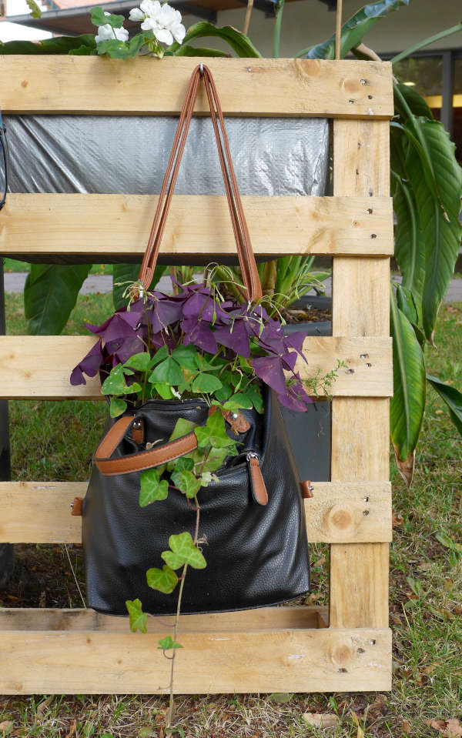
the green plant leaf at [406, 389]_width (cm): 5.2
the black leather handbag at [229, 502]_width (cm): 25.7
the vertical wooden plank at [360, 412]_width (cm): 7.4
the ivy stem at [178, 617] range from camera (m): 1.346
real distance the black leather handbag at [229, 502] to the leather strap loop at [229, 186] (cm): 40.4
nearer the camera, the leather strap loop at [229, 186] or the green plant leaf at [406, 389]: leather strap loop
